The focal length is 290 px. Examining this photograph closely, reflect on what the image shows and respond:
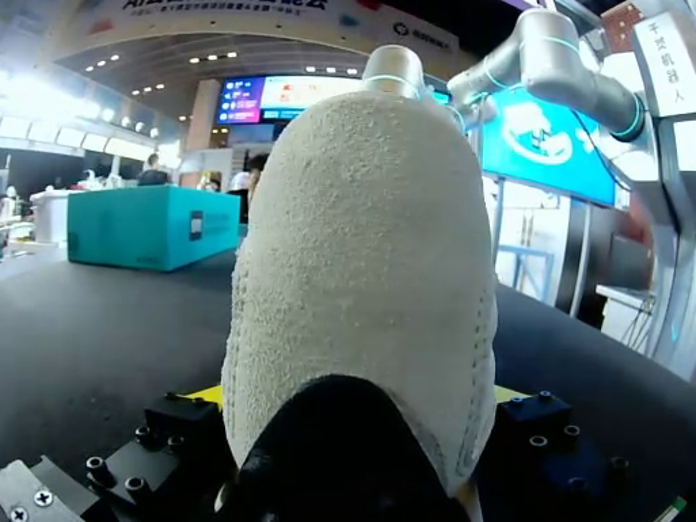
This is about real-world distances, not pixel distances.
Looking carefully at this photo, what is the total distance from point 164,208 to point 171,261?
3.42 inches

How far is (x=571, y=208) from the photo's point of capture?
1515mm

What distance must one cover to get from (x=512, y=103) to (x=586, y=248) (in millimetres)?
1055

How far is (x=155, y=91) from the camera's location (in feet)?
16.289

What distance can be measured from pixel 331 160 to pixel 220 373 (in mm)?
162

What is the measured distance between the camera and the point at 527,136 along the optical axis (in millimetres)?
1318

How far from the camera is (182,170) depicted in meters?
5.640

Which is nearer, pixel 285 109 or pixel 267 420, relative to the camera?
pixel 267 420

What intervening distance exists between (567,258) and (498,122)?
3.450ft

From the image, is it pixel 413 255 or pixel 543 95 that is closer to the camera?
pixel 413 255

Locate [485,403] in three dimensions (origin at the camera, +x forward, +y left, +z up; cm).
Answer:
(6.1, -3.5, -3.7)

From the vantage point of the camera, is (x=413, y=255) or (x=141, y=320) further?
(x=141, y=320)

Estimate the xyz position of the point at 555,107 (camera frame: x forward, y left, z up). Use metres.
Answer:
(1.255, -1.279, 0.984)

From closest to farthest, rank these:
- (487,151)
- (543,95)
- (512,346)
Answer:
(512,346) → (543,95) → (487,151)

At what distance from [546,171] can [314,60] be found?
711.7 centimetres

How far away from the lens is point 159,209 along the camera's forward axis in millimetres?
382

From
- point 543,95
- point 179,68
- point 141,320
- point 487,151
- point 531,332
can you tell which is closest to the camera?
point 141,320

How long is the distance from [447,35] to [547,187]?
24.744ft

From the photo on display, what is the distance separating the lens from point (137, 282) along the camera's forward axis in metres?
0.327

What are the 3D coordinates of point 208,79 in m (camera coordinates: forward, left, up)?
(5.612, 3.593, 4.651)

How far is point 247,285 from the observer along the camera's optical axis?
2.61 inches

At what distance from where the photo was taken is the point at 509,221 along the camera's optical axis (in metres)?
3.511

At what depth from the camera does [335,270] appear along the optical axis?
0.201 feet
